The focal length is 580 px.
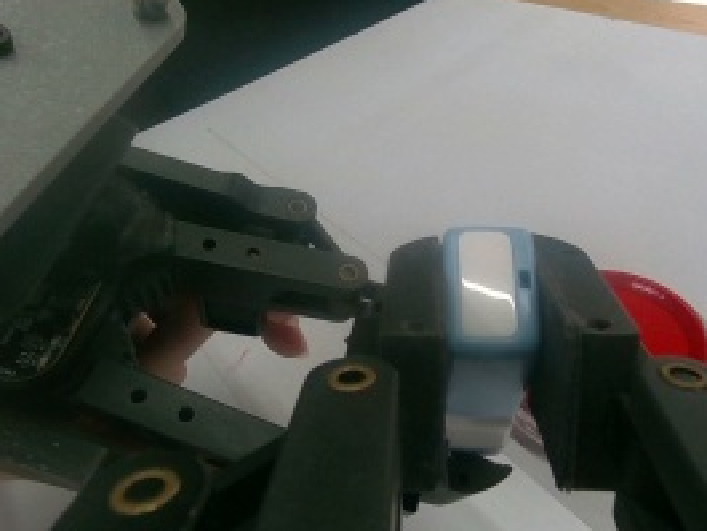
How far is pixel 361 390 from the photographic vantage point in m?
0.069

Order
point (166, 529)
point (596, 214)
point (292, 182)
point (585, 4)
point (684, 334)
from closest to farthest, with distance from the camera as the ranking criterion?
point (166, 529)
point (684, 334)
point (596, 214)
point (292, 182)
point (585, 4)

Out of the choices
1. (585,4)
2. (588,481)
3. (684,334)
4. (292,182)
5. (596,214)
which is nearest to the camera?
(588,481)

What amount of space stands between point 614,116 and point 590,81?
0.049 m

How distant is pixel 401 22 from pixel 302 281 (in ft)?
1.471

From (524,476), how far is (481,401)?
11.4cm

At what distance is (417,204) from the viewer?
31.8 cm

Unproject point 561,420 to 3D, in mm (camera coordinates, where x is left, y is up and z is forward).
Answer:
(-28, -21, 75)

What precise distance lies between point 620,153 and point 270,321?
0.233 metres

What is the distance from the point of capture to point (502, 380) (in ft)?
0.290

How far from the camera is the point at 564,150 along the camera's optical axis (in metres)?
0.320

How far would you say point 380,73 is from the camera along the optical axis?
458 mm

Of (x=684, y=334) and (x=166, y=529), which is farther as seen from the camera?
(x=684, y=334)

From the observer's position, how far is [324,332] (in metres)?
0.265

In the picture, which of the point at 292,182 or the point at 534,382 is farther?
the point at 292,182

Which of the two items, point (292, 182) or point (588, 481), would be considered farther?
point (292, 182)

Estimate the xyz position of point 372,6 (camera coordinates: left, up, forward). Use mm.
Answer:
(-40, 525, 1167)

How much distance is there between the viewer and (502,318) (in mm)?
86

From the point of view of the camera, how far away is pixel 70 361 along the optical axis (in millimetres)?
122

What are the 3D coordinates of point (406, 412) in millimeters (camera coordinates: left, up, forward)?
(-7, -19, 77)

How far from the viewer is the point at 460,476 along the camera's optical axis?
0.111m

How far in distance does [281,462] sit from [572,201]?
0.261 meters

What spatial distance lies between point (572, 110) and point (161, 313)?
0.286 meters
